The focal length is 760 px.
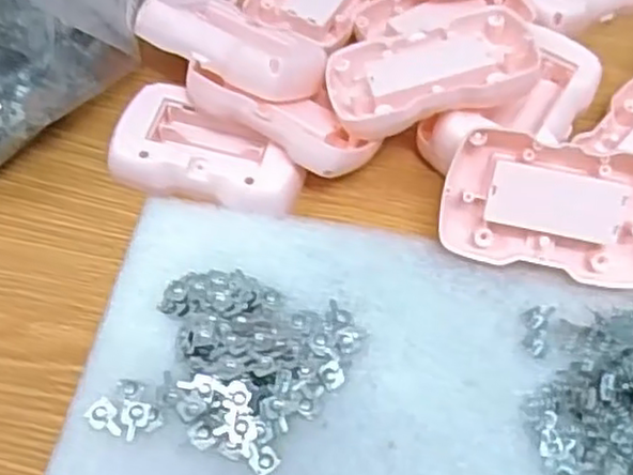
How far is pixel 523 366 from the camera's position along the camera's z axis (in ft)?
0.983

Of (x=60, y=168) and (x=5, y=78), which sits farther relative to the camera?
(x=60, y=168)

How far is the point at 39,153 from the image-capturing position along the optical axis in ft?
1.148

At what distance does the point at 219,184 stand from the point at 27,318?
0.096 metres

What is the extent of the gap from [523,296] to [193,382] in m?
0.138

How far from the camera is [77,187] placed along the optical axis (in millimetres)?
341

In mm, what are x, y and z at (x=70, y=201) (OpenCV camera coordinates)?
(-110, -16, 337)

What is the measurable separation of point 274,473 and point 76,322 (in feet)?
0.335

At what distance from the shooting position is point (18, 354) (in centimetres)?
29.8

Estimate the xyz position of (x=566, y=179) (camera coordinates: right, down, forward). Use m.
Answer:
(0.100, -0.023, 0.309)

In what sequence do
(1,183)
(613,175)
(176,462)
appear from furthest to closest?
(1,183) > (613,175) > (176,462)

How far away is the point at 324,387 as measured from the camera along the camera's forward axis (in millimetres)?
287

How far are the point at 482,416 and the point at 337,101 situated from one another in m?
0.148

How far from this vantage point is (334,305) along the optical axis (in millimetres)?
308

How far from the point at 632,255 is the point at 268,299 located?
0.494 ft

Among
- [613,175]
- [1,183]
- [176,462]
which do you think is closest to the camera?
[176,462]

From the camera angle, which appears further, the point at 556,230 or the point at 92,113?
the point at 92,113

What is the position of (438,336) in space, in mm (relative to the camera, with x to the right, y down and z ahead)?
(49, 39, 304)

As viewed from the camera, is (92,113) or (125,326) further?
(92,113)

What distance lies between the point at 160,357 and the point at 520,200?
0.513 feet

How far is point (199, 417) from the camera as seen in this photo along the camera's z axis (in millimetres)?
277

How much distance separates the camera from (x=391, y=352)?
0.979 ft

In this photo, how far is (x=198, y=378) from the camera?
0.283 m
